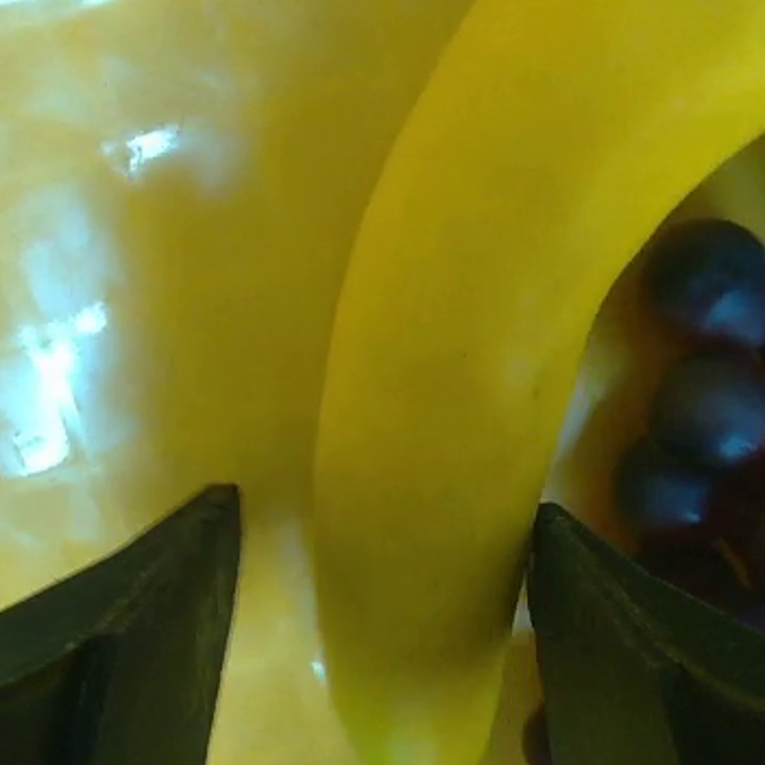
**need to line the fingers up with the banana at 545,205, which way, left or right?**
Right

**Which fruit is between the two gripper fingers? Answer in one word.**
Banana

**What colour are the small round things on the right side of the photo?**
Dark purple, almost black

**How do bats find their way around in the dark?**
Many bats make high-pitched sounds and listen for the echoes that bounce back.

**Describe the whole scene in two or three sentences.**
A curved yellow banana runs from the top right down to the bottom of the view, with a dark gripper finger on either side of its lower part. A cluster of dark, round, grape-like fruit sits to its right. The shiny yellowish surface behind them shows bright reflections on the left.

